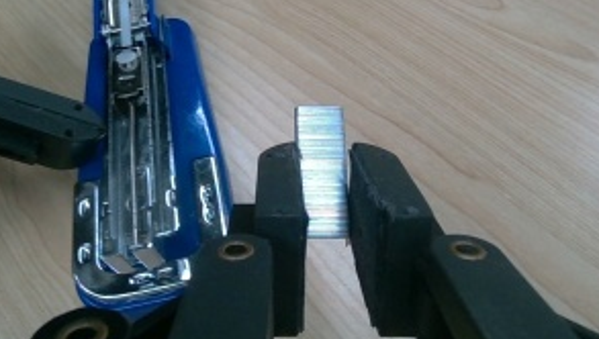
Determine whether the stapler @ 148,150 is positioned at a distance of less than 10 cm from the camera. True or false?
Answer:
False
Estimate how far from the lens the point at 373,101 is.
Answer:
19 cm
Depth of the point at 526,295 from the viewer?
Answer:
6 cm
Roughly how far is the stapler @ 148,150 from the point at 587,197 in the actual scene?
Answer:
17 cm
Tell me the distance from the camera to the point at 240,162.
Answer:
18 cm
